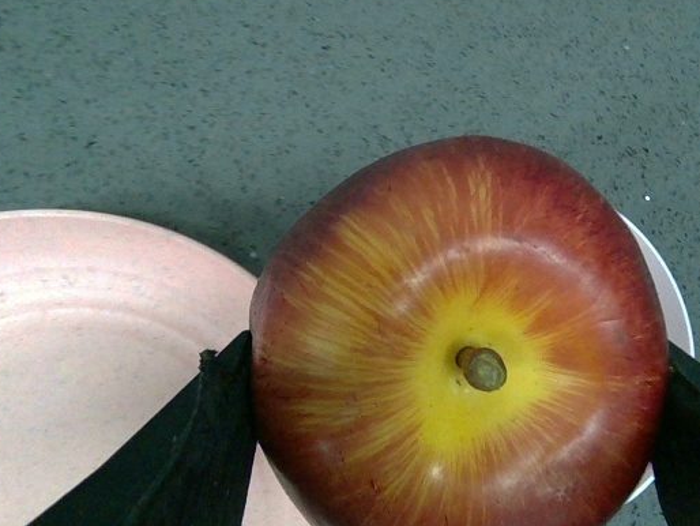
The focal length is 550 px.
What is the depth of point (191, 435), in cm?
7.1
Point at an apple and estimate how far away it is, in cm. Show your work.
Pixel: (462, 360)
Endpoints: (252, 352), (666, 352)
Size in the image = 666 - 252 = 414 px
True size ≈ 6.6 cm
Depth = focal length · true size / size in the image = 550 · 6.6 / 414 = 8.8 cm
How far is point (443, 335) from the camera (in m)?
0.08
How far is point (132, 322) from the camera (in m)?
0.20
